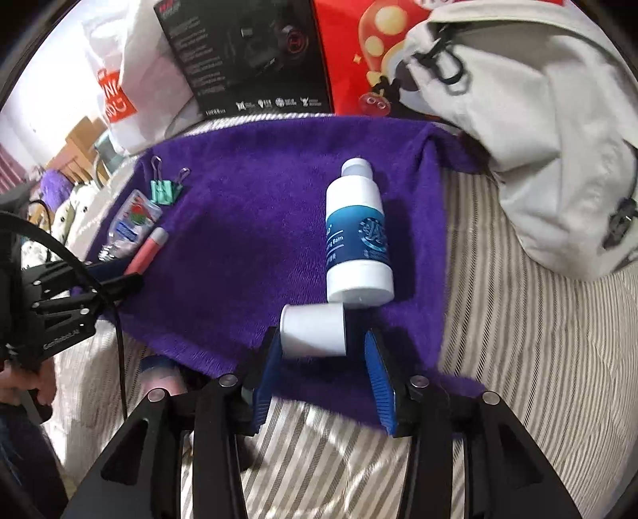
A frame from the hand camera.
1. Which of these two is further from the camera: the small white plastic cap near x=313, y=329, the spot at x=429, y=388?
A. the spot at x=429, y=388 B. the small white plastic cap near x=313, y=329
B
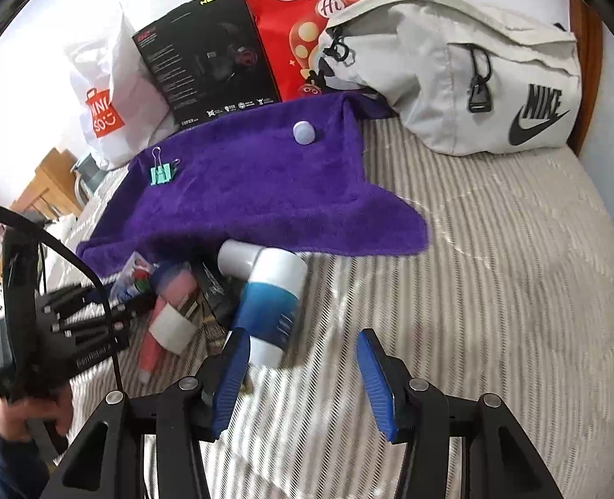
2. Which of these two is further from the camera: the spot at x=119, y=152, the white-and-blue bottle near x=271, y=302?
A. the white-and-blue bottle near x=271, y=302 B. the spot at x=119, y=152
B
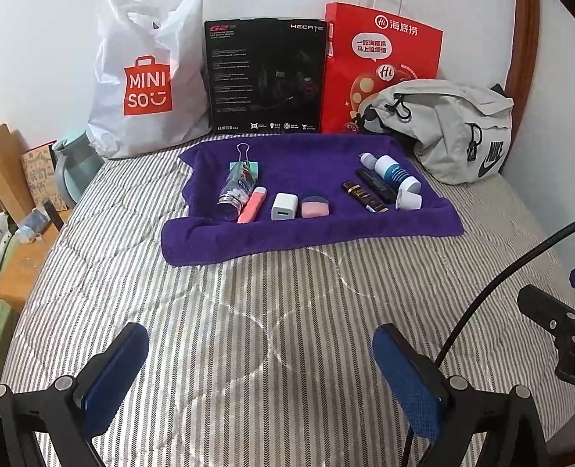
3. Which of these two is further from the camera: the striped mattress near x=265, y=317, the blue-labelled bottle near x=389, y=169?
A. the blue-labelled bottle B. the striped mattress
A
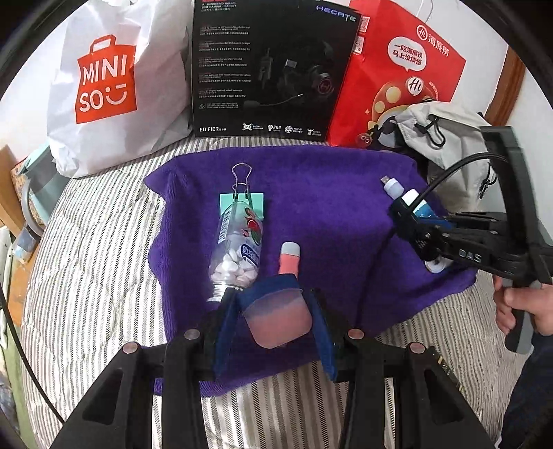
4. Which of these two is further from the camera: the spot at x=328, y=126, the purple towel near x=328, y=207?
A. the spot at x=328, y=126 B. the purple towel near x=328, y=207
A
